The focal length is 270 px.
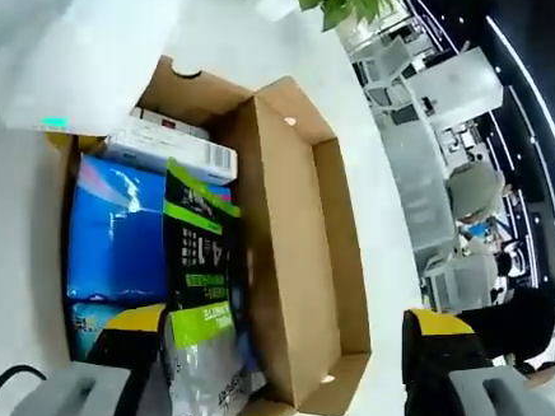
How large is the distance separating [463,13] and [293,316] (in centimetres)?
572.1

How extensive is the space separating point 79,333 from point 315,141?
337 millimetres

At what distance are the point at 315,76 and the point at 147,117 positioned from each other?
19.96 inches

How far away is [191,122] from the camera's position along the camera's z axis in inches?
10.20

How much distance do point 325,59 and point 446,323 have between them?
0.81 m

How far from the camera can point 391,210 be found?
71.4 centimetres

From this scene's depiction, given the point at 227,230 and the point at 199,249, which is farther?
the point at 227,230

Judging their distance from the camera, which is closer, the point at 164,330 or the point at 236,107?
the point at 164,330

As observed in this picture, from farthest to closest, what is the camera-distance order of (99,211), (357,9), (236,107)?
(357,9) > (236,107) > (99,211)

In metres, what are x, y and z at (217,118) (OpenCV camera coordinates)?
(-0.063, -0.092, 0.262)

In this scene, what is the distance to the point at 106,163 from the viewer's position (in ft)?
0.52

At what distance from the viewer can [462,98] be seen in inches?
133.77

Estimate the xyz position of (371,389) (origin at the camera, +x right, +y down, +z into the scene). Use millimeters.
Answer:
(182, 359, 413)

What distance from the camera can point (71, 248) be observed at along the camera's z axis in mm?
129

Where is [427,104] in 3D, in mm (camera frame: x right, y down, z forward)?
(2506, -1682, 3732)

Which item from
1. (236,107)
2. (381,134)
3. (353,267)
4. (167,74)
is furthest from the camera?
(381,134)

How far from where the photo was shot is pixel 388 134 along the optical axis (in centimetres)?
90.5

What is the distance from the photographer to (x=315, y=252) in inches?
11.29

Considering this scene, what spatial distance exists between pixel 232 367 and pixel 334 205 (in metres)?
0.23

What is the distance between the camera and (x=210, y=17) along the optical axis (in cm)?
37.9

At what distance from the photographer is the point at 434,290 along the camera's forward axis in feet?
6.02

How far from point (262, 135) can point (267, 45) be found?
1.221ft

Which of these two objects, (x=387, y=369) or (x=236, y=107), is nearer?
(x=236, y=107)
